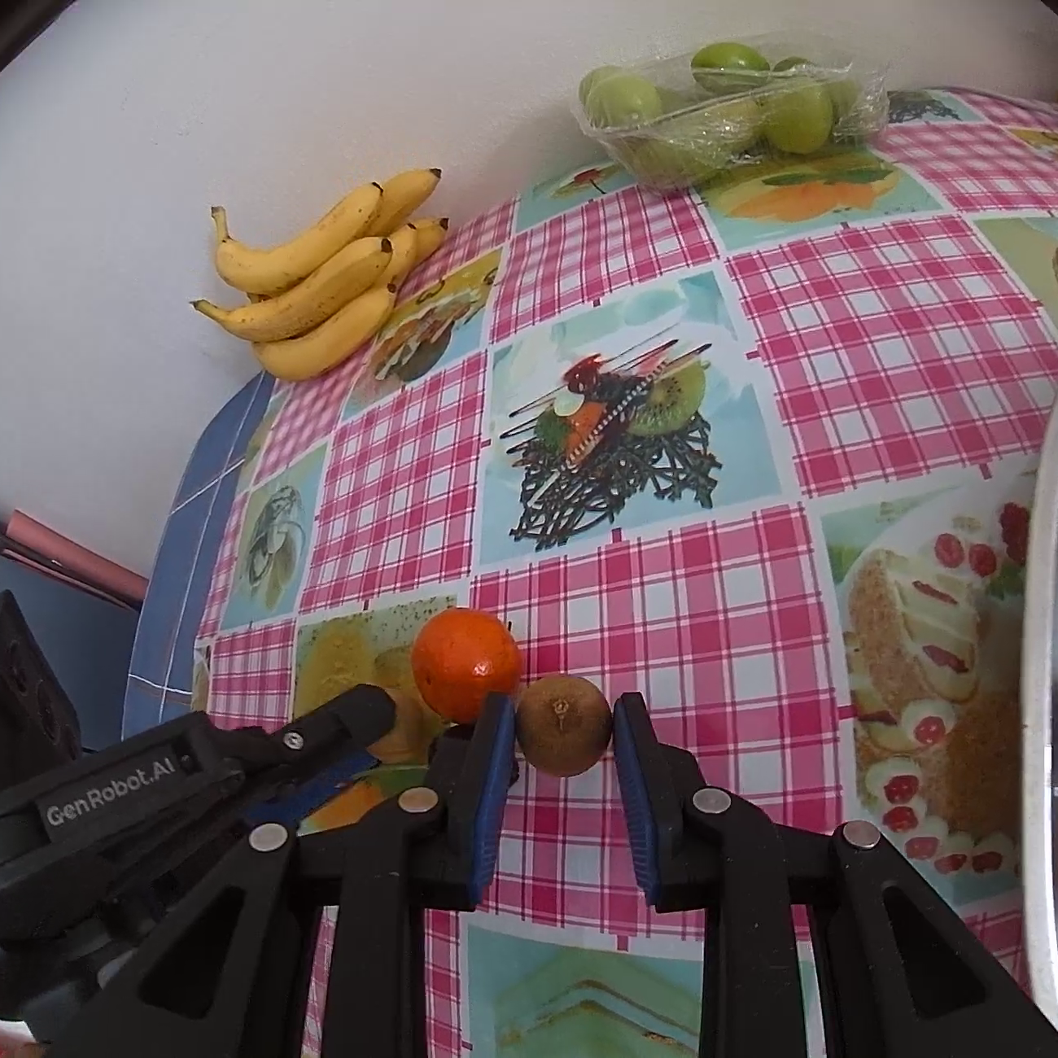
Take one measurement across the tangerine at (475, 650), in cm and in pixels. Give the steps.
True span ~ 3.5 cm
Edges: (421, 694), (506, 626)
Span in the image = sqrt((506 - 421)**2 + (694 - 626)**2) = 109 px
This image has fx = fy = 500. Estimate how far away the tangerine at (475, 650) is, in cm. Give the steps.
Distance = focal length * true span / span in the image = 500 * 3.5 / 109 = 16.1 cm
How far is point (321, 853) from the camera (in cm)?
6.7
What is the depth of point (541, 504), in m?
0.187
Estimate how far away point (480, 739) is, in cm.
9.8
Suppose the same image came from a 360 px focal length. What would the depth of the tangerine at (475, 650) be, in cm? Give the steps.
Distance = focal length * true span / span in the image = 360 * 3.5 / 109 = 11.6 cm
